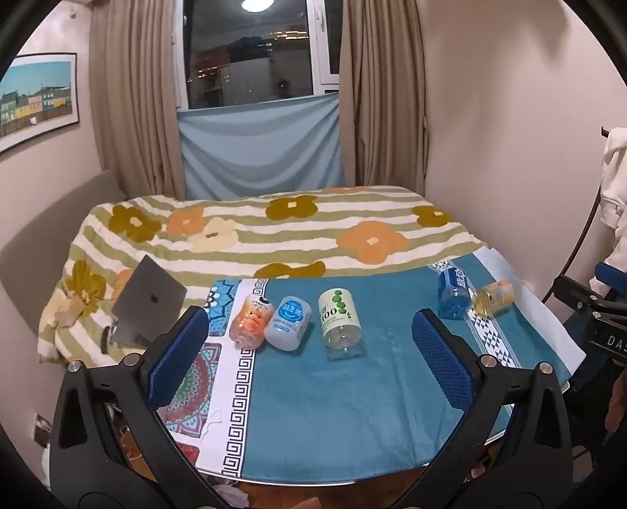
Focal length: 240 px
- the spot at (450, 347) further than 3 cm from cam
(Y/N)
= Y.
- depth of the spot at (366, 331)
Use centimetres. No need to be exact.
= 40
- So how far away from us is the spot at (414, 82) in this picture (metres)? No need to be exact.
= 1.20
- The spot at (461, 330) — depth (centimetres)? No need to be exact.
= 36
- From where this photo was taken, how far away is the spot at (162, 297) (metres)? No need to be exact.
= 0.66
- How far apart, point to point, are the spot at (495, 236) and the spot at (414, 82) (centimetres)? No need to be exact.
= 106
